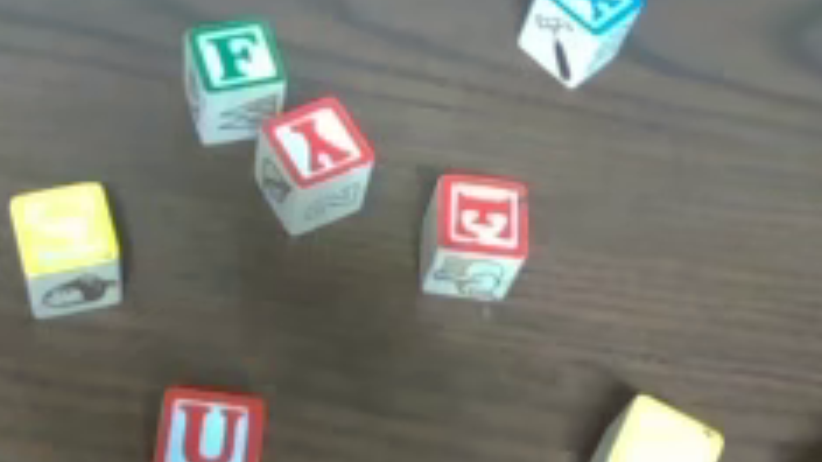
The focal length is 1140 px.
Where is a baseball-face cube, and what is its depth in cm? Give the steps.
Position in the image: (313, 159)
Edges: (291, 112), (337, 218)
Apparent size = √((337 - 291)² + (218 - 112)²) = 116 px
Actual size ≈ 4.0 cm
Depth = focal length × actual size / apparent size = 1140 × 4.0 / 116 = 39.3 cm
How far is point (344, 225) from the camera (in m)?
0.41
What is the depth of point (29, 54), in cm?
42.6
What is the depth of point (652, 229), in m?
0.42
